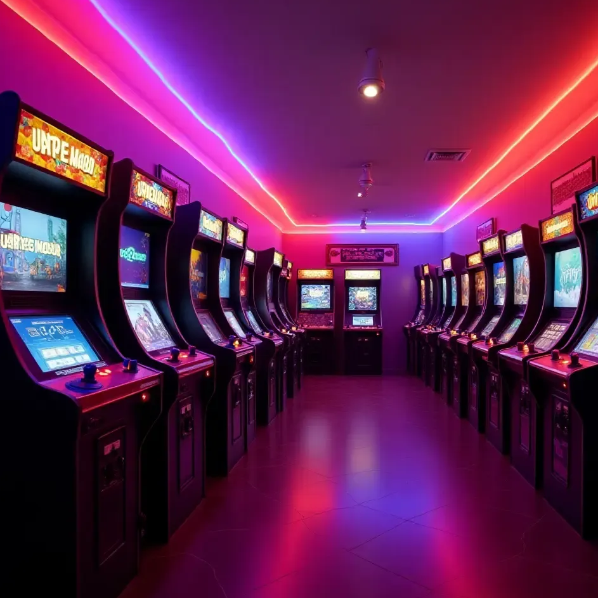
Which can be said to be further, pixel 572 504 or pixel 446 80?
pixel 446 80

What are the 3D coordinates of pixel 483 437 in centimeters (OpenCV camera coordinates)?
(184, 138, 469)

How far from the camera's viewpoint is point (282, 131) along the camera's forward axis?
4802 millimetres

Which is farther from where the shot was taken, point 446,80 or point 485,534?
point 446,80

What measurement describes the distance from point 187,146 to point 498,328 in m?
3.62

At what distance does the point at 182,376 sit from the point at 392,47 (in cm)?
257

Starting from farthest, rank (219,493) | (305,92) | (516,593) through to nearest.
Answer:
1. (305,92)
2. (219,493)
3. (516,593)

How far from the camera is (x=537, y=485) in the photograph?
130 inches

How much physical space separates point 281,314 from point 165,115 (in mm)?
3968

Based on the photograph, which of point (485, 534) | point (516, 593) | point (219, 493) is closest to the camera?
point (516, 593)

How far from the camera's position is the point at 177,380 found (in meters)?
2.52

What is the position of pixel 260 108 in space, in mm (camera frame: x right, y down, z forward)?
(-339, -1680, 4259)

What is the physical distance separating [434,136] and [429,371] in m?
4.20

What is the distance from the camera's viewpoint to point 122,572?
2107 mm

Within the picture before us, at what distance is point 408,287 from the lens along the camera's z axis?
10130 mm

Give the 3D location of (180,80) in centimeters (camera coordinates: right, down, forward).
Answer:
(-92, -170, 379)

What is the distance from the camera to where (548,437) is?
3089 millimetres

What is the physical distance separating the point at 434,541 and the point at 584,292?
181 centimetres

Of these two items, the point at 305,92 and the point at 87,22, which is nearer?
the point at 87,22

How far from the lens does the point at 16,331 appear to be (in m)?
1.75

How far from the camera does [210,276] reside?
4018mm

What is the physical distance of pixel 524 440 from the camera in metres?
3.52

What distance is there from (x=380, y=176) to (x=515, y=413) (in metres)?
3.77
